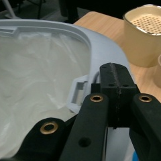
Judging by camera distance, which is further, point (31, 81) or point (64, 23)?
point (31, 81)

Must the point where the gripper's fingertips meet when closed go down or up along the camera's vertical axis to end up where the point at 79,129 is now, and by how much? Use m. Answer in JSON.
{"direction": "down", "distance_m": 0.017}

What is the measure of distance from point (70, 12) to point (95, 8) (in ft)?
1.366

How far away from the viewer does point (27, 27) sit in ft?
0.601

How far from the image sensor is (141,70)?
433 millimetres

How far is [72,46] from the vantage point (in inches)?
7.26

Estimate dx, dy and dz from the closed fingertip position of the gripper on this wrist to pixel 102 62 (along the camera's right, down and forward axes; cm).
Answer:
(-0.8, -1.6, 0.6)

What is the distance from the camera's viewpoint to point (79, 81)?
106 mm

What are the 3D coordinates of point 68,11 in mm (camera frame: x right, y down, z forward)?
(-117, -717, 1547)

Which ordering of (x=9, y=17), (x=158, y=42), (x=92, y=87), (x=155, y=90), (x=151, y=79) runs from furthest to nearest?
1. (x=9, y=17)
2. (x=151, y=79)
3. (x=155, y=90)
4. (x=158, y=42)
5. (x=92, y=87)

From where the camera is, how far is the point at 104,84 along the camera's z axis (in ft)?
0.282

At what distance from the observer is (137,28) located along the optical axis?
354 mm

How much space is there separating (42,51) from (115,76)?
14.3 centimetres

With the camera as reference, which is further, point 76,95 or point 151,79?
point 151,79

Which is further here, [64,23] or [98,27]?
[98,27]

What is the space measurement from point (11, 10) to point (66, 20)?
2.398 ft

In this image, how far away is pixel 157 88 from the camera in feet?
1.261

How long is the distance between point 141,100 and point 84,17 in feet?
2.151

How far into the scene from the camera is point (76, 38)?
17.2cm

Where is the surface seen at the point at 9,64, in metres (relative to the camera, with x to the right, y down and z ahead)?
(-0.102, -0.023, 0.228)

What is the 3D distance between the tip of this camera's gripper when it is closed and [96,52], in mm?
32

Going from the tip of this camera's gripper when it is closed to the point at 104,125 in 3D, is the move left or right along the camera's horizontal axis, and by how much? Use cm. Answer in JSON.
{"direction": "left", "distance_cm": 1.6}

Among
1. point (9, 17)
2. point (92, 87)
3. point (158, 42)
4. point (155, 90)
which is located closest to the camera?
point (92, 87)

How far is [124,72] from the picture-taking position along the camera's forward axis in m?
0.099

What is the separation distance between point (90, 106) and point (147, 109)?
0.088ft

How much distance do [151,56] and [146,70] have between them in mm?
49

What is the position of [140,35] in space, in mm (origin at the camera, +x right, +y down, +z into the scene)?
(157, -117, 363)
